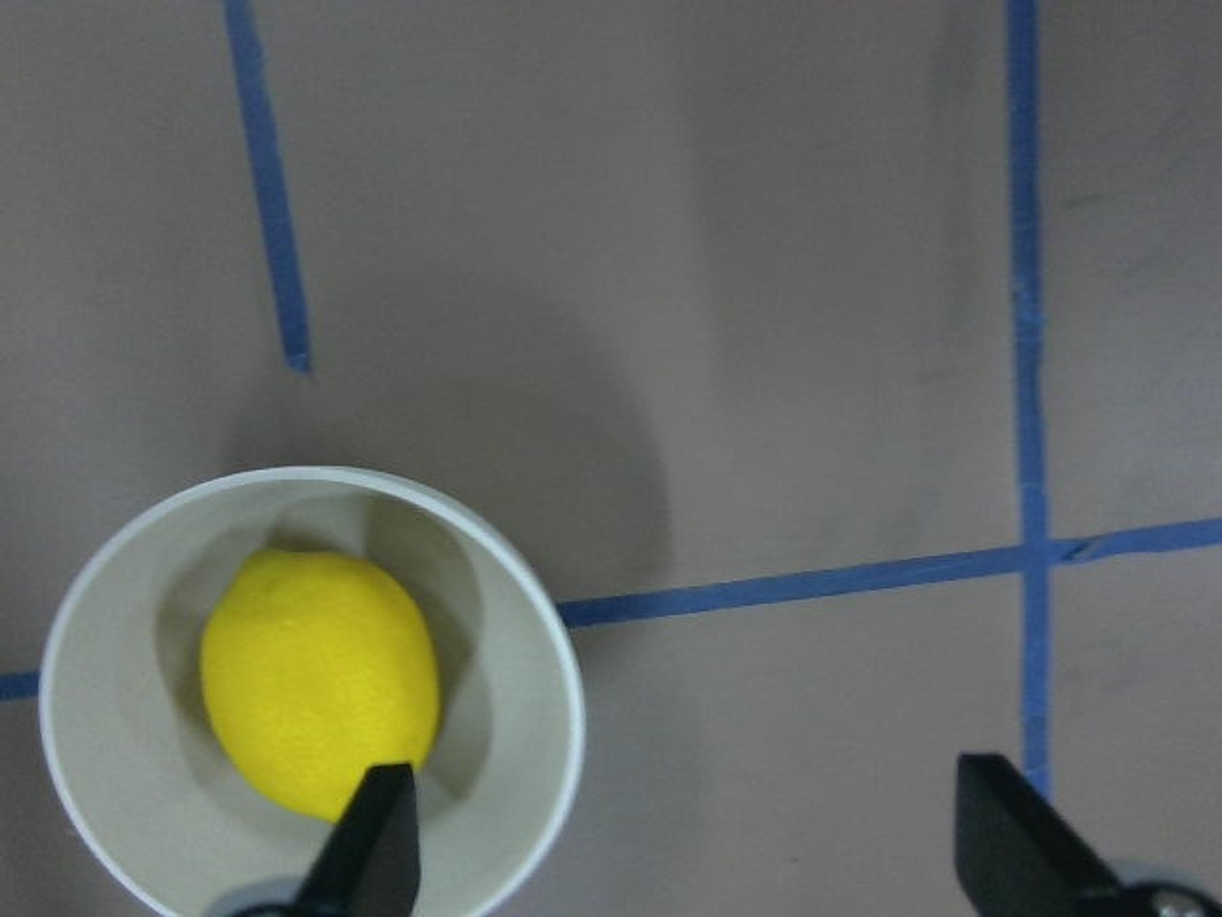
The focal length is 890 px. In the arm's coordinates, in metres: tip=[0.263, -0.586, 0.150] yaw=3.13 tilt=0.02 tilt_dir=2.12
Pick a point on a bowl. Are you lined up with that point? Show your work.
Bowl: at (155, 797)
Spot straight below the gripper: (644, 566)
Offset right in the image ~ -0.155 m
Offset up in the image ~ -0.061 m
Image right, in the arm's axes = (cos(yaw), sin(yaw)) = (cos(3.13), sin(3.13)) = (-1.000, 0.012)
Image up, in the arm's axes = (-sin(yaw), cos(yaw)) = (-0.012, -1.000)
Move = offset right * image right + offset up * image up = -0.155 * (-1.000, 0.012) + (-0.061) * (-0.012, -1.000) = (0.156, 0.059) m
Goal = tip + move = (0.263, -0.586) + (0.156, 0.059) = (0.419, -0.527) m
Length of the move = sqrt(0.156**2 + 0.059**2) = 0.167 m
Lined up (within 0.02 m)? 0.167 >= 0.02, so no
